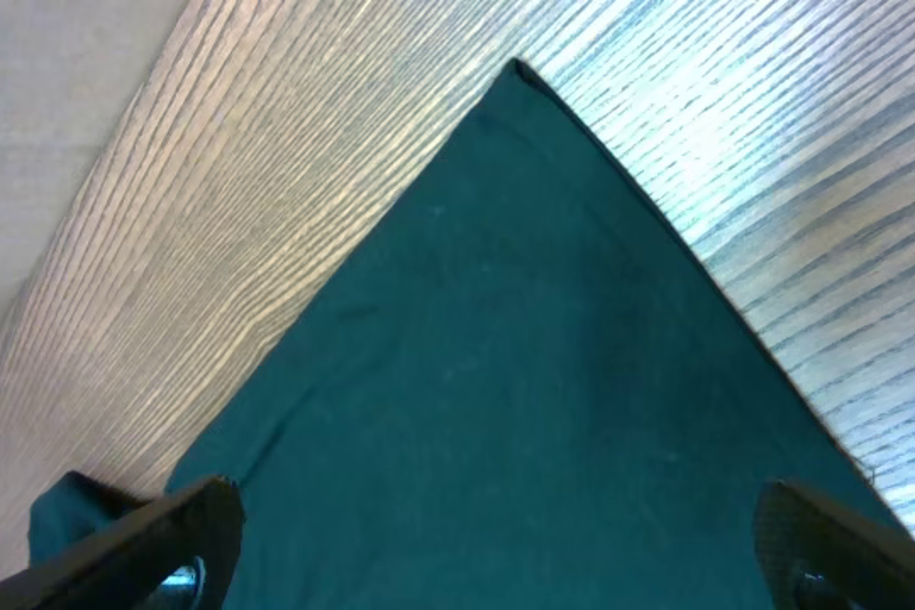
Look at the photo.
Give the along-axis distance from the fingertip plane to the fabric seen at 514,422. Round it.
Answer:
15 cm.
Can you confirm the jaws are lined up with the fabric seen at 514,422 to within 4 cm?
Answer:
No.
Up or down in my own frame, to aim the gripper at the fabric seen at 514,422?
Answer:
Down.
